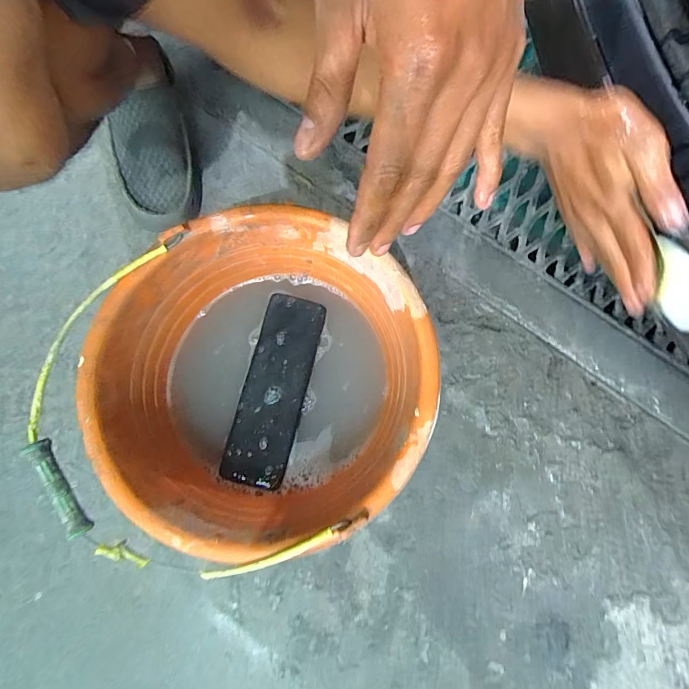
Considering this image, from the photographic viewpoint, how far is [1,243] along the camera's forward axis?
51.5 cm

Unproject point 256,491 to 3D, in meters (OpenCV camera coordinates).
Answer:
(-0.082, 0.136, 0.357)

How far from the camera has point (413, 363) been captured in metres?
0.322

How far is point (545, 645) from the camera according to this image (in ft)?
1.433

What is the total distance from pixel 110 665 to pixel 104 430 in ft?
1.071

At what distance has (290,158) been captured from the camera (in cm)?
54.3

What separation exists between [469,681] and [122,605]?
0.398 meters

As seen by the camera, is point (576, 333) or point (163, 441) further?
point (576, 333)

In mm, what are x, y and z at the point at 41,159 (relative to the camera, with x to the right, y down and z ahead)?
(-166, -101, 211)

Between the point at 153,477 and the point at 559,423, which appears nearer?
the point at 153,477

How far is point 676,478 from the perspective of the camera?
18.87 inches

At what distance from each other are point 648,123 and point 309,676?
1.954ft

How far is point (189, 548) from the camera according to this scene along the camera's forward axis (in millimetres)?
276

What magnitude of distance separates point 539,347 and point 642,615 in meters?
0.327

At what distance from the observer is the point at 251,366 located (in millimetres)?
384

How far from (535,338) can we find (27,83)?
0.527 meters

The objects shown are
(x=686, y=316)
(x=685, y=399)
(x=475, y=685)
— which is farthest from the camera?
(x=685, y=399)

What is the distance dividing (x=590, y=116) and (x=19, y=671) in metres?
0.749

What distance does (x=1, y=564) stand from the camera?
0.430m

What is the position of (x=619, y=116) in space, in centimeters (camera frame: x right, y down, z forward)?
(19.3, -15.9, 26.9)

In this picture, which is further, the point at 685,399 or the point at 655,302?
the point at 685,399

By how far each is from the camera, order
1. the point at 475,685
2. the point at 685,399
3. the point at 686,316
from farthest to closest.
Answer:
the point at 685,399 → the point at 475,685 → the point at 686,316

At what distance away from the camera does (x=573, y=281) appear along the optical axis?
520 millimetres
